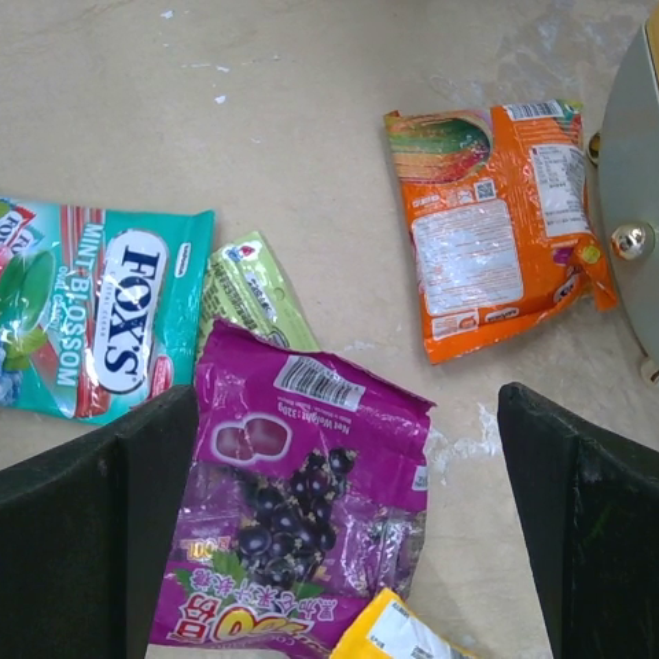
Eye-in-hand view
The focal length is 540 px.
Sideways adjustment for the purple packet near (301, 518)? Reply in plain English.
Close to 23 mm left.
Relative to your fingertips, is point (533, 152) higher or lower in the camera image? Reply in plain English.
In the camera image, point (533, 152) appears higher than the fingertips.
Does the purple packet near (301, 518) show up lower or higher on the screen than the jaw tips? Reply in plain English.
The purple packet near (301, 518) is lower in the photo.
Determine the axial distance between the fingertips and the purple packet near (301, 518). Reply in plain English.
14 mm ahead.
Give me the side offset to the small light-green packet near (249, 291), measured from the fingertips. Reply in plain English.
61 mm left, more or less.
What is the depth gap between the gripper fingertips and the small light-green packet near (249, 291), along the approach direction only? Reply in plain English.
That'd be 146 mm.
